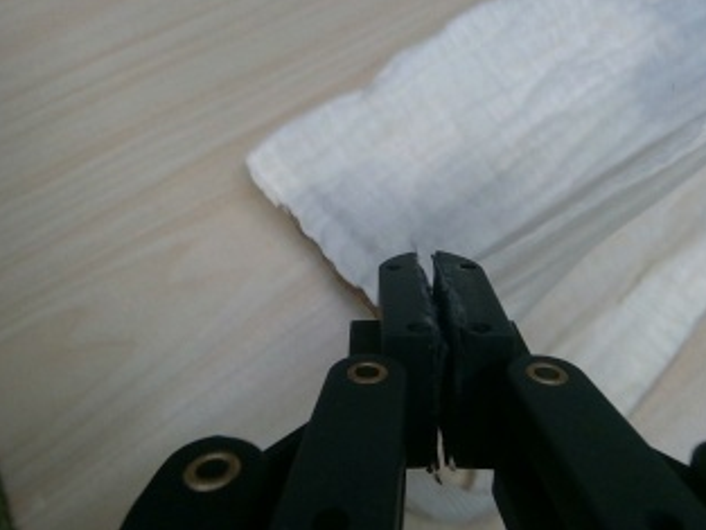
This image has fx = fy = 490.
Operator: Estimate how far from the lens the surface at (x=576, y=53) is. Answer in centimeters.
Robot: Roughly 19 cm.
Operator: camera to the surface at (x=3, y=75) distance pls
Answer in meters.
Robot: I'd say 0.22 m.
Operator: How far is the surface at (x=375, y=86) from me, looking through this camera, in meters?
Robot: About 0.19 m.
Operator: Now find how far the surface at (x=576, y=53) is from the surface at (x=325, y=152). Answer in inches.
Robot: I'd say 4 in.
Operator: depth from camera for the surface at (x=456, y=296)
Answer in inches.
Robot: 3 in.
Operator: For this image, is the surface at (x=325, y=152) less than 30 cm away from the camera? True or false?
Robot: True
